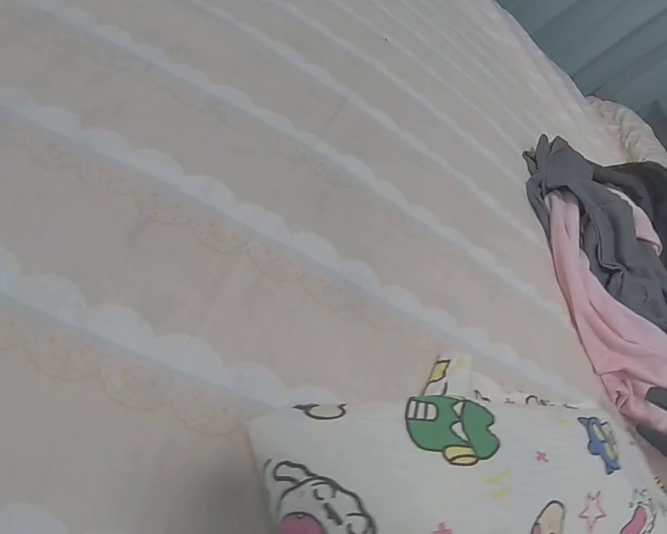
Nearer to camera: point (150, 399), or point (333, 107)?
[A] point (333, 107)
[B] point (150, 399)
B
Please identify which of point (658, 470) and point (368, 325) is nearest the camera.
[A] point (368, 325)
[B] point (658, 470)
A
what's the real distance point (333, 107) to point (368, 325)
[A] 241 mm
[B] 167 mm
B
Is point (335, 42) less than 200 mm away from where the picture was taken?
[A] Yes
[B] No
B
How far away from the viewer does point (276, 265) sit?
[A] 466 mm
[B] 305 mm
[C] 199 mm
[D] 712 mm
C
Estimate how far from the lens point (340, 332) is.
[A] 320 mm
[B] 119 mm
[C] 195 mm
C
